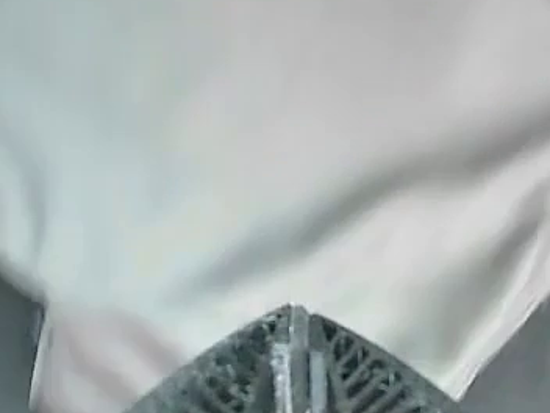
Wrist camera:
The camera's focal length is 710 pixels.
### How far into the scene is the spot at pixel (347, 205), counting from the camera?
A) 237 millimetres
B) 437 millimetres
A

### Distance of the shirt @ (230, 57) from the lens?
A) 131 millimetres
B) 229 millimetres
B

### Length of the straight line joining the shirt @ (230, 57) and the spot at pixel (347, 205)?
A) 61 millimetres
B) 21 millimetres
C) 36 millimetres
A

### Need depth of the spot at pixel (438, 302) from the camera.
A) 143 millimetres
B) 242 millimetres
B

### How much is the distance from the spot at pixel (463, 391) to the spot at pixel (55, 254)?
A) 481 millimetres
B) 85 millimetres
C) 151 millimetres
D) 270 millimetres
C

### need distance the spot at pixel (389, 235) to the spot at pixel (239, 293)
A) 56 millimetres
B) 26 millimetres
C) 5 millimetres
D) 12 millimetres
A

